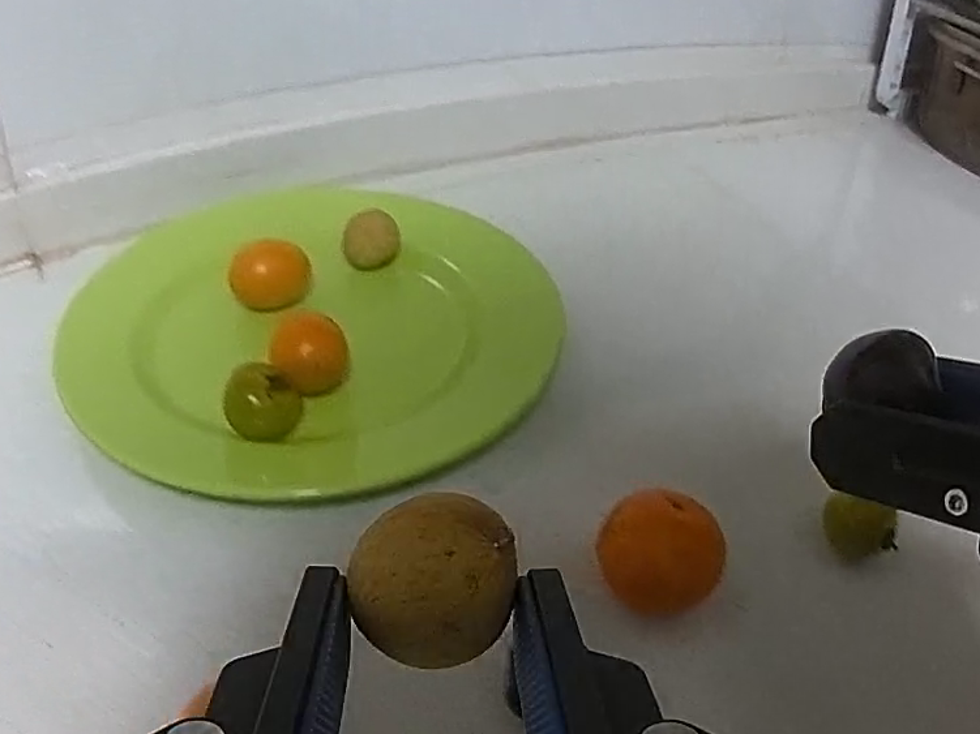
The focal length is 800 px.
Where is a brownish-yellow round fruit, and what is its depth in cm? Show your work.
Location: (436, 565)
Edge pixels: (431, 494), (431, 668)
Apparent size = 668 - 494 = 174 px
Real size ≈ 2.6 cm
Distance from the camera = focal length · real size / apparent size = 800 · 2.6 / 174 = 12.0 cm
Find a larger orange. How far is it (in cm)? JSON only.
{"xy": [660, 548], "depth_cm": 22.6}
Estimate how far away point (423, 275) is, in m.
0.380
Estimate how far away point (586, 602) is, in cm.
24.7
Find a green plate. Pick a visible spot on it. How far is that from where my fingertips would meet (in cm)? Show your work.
Where the fingertips would meet: at (429, 596), depth ≈ 13.1 cm
Green plate: at (457, 330), depth ≈ 34.6 cm
Ahead = object depth - fingertip depth = 34.6 - 13.1 = 21.5 cm
Right of the fingertips ≈ 1.2 cm
Down from the fingertips ≈ -6.0 cm
Straight-line distance = √(ahead² + right² + down²) = √(21.5² + 1.2² + (-6.0)²) = 22.4 cm
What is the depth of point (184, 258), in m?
0.377
